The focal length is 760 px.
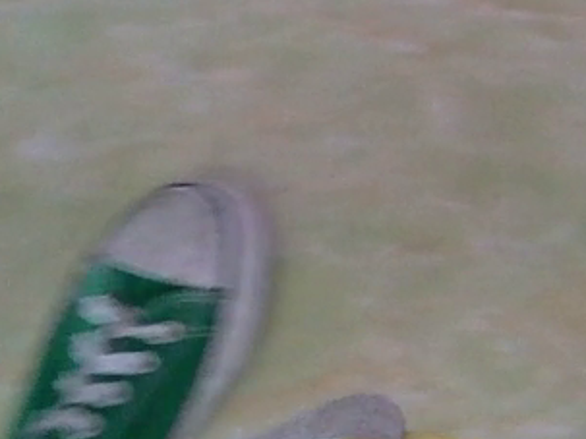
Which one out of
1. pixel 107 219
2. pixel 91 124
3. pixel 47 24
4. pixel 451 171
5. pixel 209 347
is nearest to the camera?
pixel 209 347

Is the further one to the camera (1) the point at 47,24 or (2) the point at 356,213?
(1) the point at 47,24

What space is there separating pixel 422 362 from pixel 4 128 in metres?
0.280

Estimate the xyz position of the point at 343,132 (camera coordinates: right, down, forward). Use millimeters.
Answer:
(28, -48, 411)

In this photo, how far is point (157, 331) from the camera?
0.344 metres

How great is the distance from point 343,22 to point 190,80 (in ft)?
0.314

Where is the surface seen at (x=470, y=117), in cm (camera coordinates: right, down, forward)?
(9.6, -5.5, 39.7)

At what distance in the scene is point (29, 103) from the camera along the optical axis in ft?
1.524

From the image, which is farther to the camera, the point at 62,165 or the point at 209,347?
the point at 62,165

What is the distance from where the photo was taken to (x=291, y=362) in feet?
1.204

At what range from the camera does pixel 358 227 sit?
0.387 metres

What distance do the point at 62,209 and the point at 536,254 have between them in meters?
0.255

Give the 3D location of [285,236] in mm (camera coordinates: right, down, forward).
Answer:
(-3, 9, 394)

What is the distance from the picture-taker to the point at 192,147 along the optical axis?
0.428 m

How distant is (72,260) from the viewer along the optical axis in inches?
16.38

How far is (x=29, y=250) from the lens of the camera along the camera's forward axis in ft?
1.391

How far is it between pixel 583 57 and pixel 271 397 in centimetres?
24.4

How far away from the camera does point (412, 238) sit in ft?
1.239

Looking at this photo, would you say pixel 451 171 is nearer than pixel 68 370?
No

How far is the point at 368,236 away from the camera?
383 millimetres

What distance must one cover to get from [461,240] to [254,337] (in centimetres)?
11.2

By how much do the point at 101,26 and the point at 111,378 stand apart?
0.789 ft

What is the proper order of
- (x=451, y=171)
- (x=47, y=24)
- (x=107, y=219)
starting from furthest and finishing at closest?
1. (x=47, y=24)
2. (x=107, y=219)
3. (x=451, y=171)
